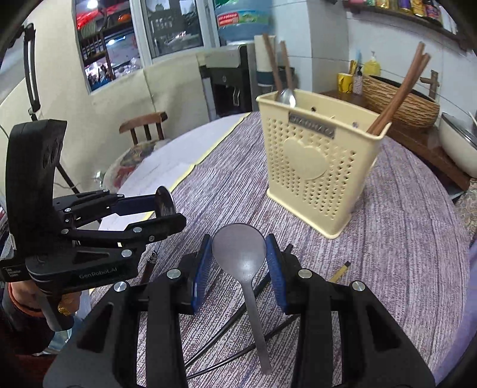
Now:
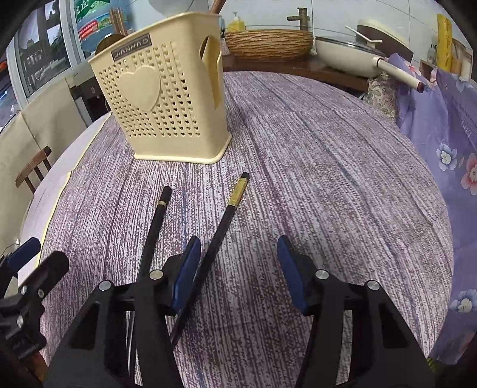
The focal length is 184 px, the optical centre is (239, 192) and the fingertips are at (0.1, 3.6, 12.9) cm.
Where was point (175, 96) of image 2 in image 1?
[331, 186]
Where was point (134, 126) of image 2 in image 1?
[281, 176]
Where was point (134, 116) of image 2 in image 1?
[286, 171]
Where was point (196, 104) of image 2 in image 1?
[344, 201]
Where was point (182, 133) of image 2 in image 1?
[320, 209]
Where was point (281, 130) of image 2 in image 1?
[386, 228]
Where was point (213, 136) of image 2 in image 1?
[341, 223]
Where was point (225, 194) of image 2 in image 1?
[328, 271]
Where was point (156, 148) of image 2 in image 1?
[292, 202]
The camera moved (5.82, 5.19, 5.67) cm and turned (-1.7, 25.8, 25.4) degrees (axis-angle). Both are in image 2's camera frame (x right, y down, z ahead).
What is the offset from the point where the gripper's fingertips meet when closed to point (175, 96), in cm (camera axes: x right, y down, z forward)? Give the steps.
In image 1: (331, 186)
Lens distortion: too large to triangulate
Estimated depth ≈ 14.2 cm
Right of the camera ≈ -5.7 cm
Down from the camera ≈ -8.6 cm
Offset = (right, down, depth) - fingertips = (-5.7, -8.6, 14.2) - (0.1, 3.6, 12.9) = (-5.8, -12.2, 1.3) cm
Between the fingers? no
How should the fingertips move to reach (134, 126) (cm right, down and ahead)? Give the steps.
In image 1: (281, 176)
Lens distortion: too large to triangulate
Estimated depth ≈ 18.3 cm
Right of the camera ≈ -12.5 cm
Down from the camera ≈ -7.9 cm
Offset = (right, down, depth) - fingertips = (-12.5, -7.9, 18.3) - (0.1, 3.6, 12.9) = (-12.6, -11.5, 5.4) cm
Between the fingers? no
